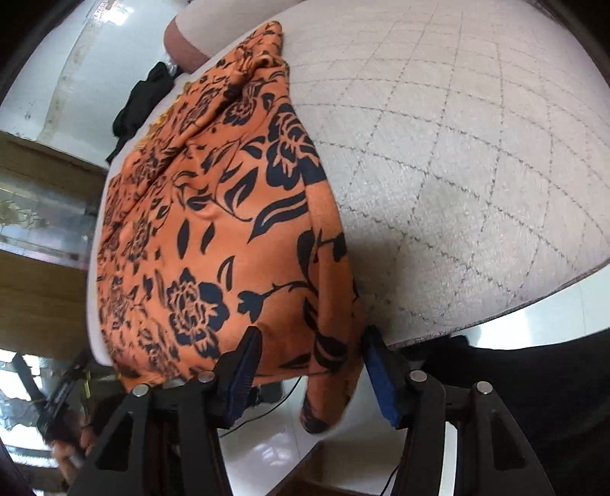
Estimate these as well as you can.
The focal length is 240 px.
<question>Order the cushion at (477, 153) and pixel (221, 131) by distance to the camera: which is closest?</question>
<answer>The cushion at (477, 153)</answer>
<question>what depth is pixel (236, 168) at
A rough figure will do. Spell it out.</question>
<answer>One hundred forty-six millimetres</answer>
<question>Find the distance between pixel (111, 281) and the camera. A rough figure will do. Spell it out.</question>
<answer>Two hundred sixty-five millimetres</answer>
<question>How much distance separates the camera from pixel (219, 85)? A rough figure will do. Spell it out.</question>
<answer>Two hundred fourteen millimetres</answer>
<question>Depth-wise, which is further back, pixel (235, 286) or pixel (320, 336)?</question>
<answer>Pixel (235, 286)</answer>
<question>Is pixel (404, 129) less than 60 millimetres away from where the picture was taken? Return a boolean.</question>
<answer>False</answer>
